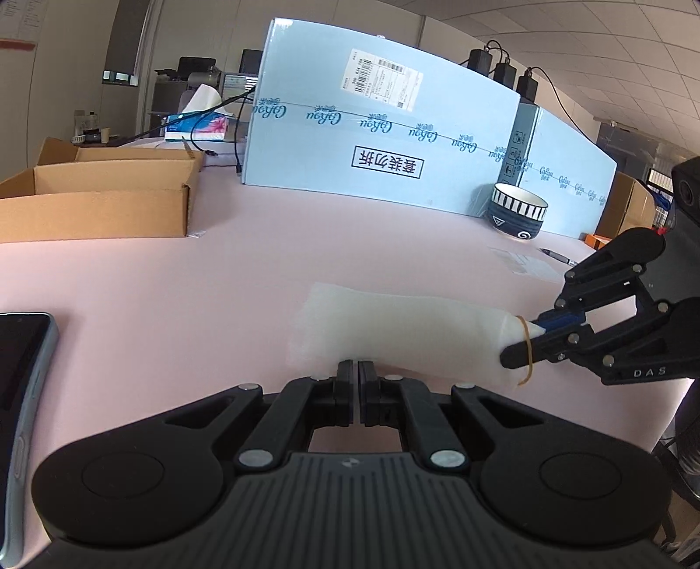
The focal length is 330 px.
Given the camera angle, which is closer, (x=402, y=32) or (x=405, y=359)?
(x=405, y=359)

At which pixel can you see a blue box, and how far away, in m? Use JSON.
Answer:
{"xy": [372, 145], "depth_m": 0.507}

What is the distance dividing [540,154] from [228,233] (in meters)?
0.656

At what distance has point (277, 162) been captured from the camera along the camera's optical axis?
1.591ft

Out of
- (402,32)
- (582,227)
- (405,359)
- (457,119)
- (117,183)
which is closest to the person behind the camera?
(405,359)

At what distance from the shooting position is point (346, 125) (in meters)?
0.480

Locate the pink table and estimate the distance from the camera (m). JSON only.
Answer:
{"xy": [219, 280], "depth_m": 0.236}

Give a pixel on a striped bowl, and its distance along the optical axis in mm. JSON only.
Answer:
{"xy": [519, 217], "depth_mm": 516}

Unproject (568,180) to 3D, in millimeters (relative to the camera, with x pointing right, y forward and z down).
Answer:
(548, 664, -265)

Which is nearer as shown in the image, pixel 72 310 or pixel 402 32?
pixel 72 310

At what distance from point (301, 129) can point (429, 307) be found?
1.309 feet

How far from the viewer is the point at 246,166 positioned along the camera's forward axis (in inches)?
18.69

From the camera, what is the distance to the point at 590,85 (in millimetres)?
3217

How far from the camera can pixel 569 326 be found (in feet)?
0.543

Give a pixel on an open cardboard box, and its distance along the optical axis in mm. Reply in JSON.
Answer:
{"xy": [96, 201], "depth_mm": 226}

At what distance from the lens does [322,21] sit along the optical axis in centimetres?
307.9

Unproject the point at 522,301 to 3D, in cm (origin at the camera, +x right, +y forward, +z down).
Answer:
(18.3, 31.7, 1.8)

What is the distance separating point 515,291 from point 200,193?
42.8 cm

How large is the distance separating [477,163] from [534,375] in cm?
47.9

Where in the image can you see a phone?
[22,372]

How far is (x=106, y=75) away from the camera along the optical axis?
1963 millimetres

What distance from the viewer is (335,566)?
33 millimetres
